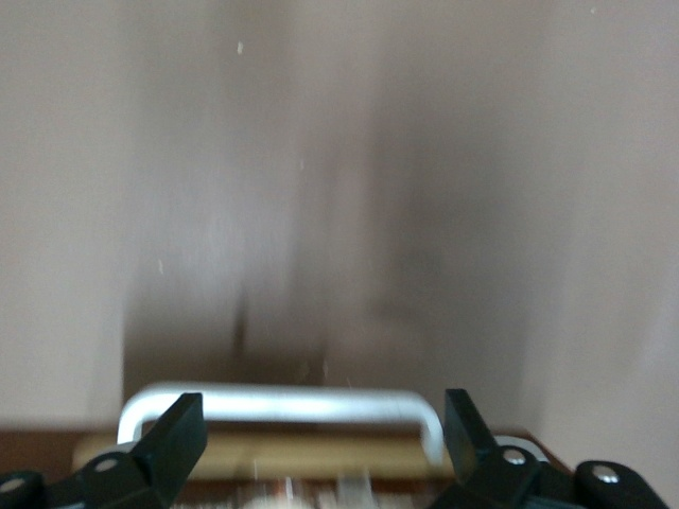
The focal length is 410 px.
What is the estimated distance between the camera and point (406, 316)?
37.4 cm

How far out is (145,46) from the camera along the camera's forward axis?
1.058 feet

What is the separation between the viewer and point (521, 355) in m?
0.391

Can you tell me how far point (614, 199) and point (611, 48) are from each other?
0.136 m

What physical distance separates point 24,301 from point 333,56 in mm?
324

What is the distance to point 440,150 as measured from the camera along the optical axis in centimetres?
36.0

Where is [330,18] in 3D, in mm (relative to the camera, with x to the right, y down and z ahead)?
(-10, -198, 336)

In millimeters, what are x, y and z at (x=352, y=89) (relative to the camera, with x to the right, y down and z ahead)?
(8, -143, 346)

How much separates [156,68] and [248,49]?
75 millimetres

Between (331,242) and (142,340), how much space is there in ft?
0.595

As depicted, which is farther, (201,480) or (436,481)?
(436,481)

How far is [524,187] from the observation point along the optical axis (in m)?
0.373

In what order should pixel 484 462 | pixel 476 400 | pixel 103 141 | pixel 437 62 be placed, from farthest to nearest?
pixel 476 400 → pixel 437 62 → pixel 103 141 → pixel 484 462

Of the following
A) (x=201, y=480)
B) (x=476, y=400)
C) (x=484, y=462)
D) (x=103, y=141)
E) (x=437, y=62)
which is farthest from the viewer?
(x=476, y=400)

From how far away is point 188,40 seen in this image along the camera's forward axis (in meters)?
0.326

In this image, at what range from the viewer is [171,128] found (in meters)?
0.332

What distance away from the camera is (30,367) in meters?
0.340

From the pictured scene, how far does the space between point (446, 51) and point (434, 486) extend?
34.0 centimetres

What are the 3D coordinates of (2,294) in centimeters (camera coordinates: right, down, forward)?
(-27.6, 2.9, 33.1)

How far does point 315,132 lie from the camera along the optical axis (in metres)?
0.346

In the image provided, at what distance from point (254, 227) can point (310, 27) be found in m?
0.171

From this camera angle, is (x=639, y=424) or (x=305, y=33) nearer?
(x=305, y=33)
